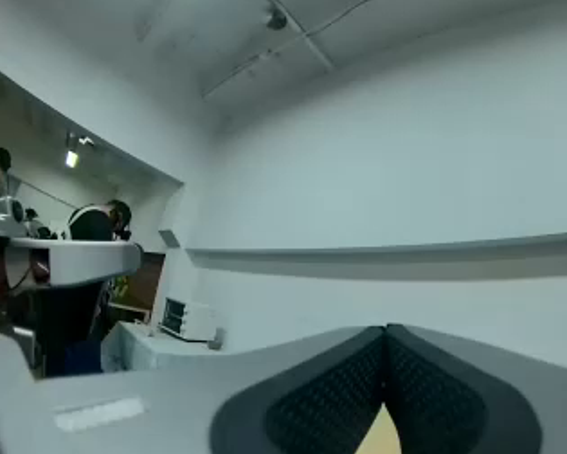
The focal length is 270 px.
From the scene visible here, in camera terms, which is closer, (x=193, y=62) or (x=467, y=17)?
(x=467, y=17)

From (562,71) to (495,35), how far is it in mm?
556

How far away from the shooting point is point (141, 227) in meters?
4.40

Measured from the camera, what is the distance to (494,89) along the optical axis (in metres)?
1.02

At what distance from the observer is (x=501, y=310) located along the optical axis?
2.933 feet

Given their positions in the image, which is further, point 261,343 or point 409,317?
point 261,343

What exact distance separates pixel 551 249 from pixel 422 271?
24.80 inches

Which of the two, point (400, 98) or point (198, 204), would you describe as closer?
point (400, 98)

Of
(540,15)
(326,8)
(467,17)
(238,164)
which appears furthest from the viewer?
(238,164)

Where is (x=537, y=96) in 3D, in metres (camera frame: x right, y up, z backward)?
(1.180, 0.633, -0.824)

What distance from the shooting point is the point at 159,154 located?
289.2cm

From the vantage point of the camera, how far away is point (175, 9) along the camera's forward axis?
7.394ft

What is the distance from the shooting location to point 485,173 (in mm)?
963

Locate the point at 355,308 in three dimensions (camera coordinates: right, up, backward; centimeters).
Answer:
(37.6, -46.1, -145.9)

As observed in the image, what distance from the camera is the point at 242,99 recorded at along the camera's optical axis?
302.3 centimetres

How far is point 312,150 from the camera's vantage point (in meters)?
1.94

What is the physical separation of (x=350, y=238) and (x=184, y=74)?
2.91 m

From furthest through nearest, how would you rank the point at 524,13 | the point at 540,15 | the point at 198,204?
the point at 198,204, the point at 524,13, the point at 540,15

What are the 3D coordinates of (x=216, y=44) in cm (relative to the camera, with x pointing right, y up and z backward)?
(-80.2, 182.4, -256.5)

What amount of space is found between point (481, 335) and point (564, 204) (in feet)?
2.21

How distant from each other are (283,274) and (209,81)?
2473 mm

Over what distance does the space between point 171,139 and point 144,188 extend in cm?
229.0

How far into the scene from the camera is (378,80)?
1.69 m
